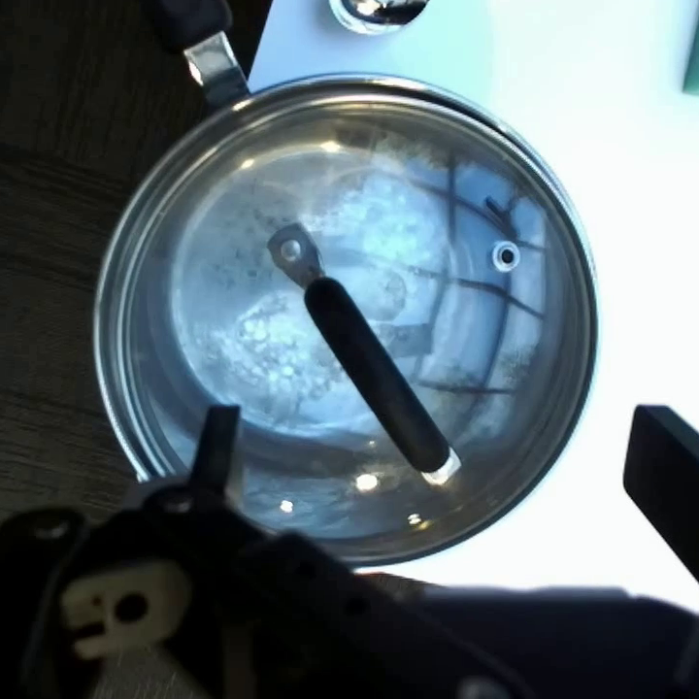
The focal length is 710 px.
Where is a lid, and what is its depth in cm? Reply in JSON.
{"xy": [363, 161], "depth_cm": 29.7}
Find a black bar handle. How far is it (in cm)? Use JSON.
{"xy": [346, 333], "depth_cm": 20.9}
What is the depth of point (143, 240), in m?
0.238
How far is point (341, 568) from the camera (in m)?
0.092
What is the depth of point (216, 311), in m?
0.319
